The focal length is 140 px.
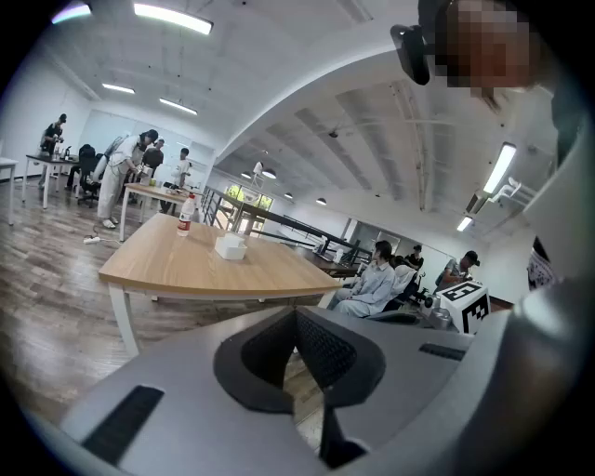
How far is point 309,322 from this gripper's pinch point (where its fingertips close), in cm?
2.6

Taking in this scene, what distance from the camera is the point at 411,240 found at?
171.62 inches

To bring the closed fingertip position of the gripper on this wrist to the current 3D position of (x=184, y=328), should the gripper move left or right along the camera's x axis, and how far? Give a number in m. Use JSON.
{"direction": "left", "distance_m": 0.851}

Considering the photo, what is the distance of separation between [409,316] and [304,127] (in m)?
4.296

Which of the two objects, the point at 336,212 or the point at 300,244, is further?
the point at 336,212

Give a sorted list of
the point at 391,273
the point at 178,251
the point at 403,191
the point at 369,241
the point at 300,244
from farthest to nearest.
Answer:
the point at 369,241 > the point at 403,191 > the point at 300,244 > the point at 391,273 > the point at 178,251

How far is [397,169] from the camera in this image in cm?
327.2

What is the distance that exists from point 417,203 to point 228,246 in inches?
245.00

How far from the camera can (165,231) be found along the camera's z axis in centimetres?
57.2

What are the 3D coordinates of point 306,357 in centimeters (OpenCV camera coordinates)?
(0.7, 8.5, 8.2)

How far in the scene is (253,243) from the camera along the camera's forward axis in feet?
3.524

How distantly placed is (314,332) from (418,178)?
4470 mm

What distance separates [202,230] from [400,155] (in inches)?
165.26

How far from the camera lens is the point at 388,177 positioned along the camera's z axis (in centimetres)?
378.4

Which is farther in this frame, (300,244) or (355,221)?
(355,221)

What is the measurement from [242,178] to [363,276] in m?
6.564

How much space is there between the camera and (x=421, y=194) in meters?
3.365

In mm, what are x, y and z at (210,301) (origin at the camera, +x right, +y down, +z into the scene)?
(-852, 633, 1198)

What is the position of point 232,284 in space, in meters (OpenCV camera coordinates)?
(-0.224, 0.166, 0.457)

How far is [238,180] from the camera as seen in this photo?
6034 mm

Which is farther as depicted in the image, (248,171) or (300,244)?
(248,171)

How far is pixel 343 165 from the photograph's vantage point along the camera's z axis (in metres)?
4.229

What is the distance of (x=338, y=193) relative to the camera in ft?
20.069

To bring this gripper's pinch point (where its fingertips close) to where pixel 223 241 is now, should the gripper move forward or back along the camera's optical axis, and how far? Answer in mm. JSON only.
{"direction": "forward", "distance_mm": 566}

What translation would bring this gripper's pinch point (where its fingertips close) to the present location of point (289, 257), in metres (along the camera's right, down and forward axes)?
(-0.063, 0.099, 1.005)

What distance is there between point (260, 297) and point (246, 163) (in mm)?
7035

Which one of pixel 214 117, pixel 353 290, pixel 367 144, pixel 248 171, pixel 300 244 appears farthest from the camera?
pixel 248 171
